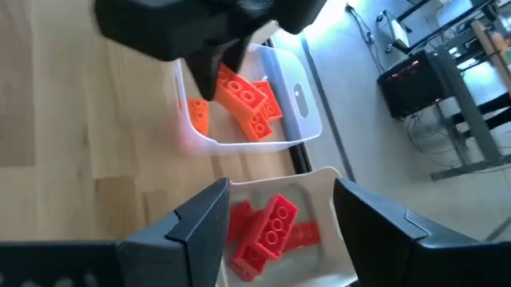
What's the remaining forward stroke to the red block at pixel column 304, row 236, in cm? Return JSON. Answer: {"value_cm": 19.3}
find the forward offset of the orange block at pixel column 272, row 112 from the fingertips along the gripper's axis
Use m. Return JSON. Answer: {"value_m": 0.301}
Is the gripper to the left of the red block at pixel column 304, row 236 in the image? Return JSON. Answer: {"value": true}
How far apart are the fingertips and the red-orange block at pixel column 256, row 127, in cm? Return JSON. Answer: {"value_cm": 27.2}
